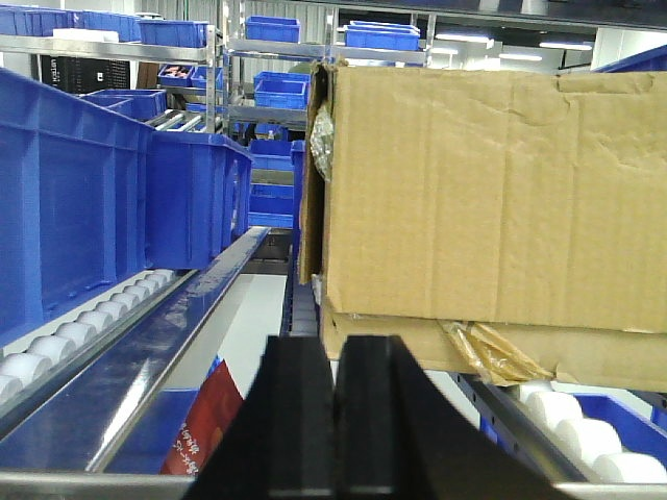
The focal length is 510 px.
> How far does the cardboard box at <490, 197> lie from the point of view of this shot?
31.5 cm.
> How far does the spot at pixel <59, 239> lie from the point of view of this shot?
37.7 cm.
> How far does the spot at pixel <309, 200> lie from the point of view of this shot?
34.2 cm.
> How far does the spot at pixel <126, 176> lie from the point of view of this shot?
50.5 cm.
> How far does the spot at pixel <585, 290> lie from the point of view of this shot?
31.3 cm.
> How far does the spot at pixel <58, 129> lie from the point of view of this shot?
36.2 cm.
